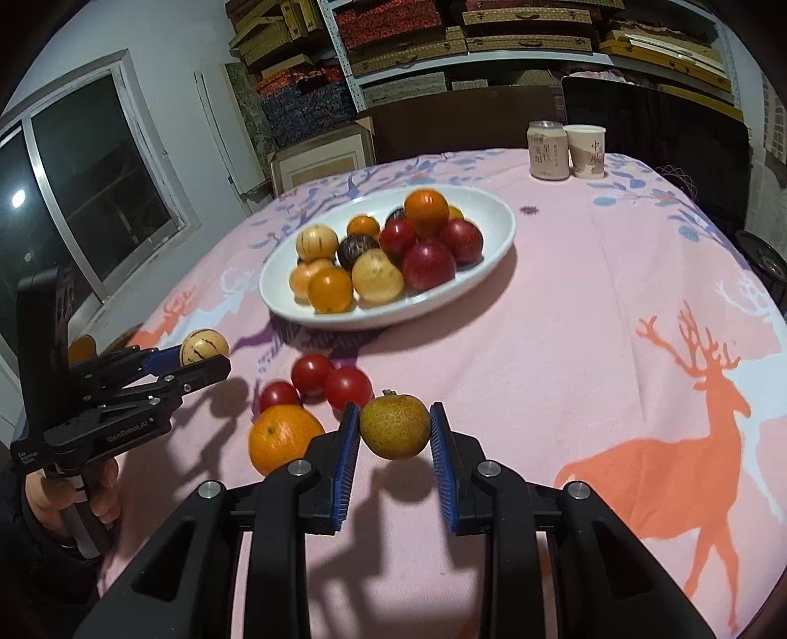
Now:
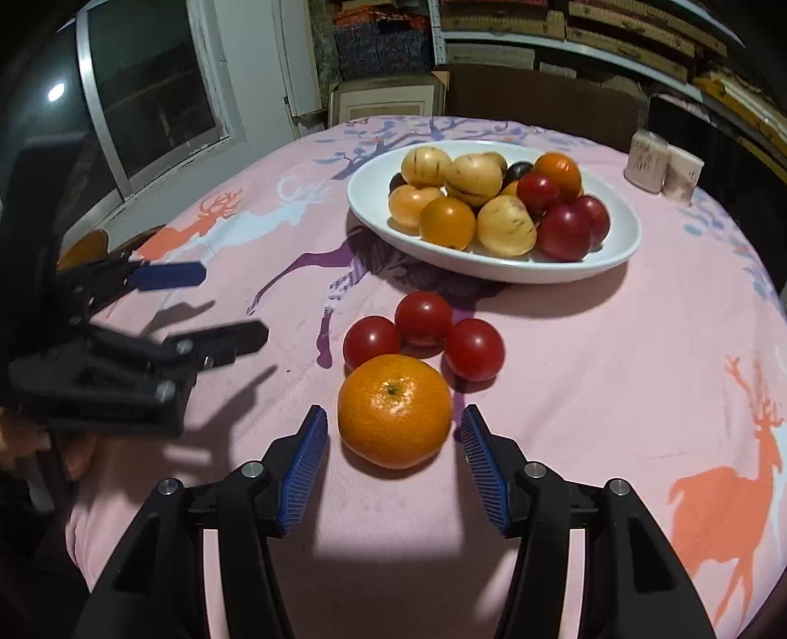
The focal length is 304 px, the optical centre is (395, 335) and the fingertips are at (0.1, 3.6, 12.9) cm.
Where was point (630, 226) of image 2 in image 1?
[507, 230]
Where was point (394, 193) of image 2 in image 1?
[292, 272]
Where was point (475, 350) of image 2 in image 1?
[343, 390]
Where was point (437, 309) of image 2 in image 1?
[318, 365]
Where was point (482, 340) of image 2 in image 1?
[349, 382]
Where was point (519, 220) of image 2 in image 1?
[377, 270]
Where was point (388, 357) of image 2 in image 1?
[273, 408]
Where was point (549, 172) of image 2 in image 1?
[413, 211]
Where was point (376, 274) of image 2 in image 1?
[289, 343]
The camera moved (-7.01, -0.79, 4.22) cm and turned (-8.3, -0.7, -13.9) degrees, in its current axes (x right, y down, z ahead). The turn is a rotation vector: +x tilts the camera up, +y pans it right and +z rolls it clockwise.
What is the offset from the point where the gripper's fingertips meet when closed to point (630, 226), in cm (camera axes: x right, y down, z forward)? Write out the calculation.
In image 1: (507, 230)
Lens distortion: too large to triangulate
Estimated depth ≈ 18.0 cm
Right of the camera ≈ 19.2 cm
Down from the camera ≈ -8.9 cm
From the fingertips = (right, down, depth) - fingertips = (19.2, -8.9, 18.0) - (0.1, 3.6, 12.9) = (19.1, -12.5, 5.1) cm
Between the fingers? no
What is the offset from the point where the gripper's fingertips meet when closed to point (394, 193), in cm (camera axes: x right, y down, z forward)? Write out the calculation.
In image 1: (292, 272)
Lens distortion: too large to triangulate
Estimated depth ≈ 21.4 cm
Right of the camera ≈ -0.1 cm
Down from the camera ≈ -10.8 cm
From the fingertips = (right, down, depth) - fingertips = (-0.1, -10.8, 21.4) - (0.1, 3.6, 12.9) = (-0.2, -14.4, 8.5) cm
Between the fingers? no
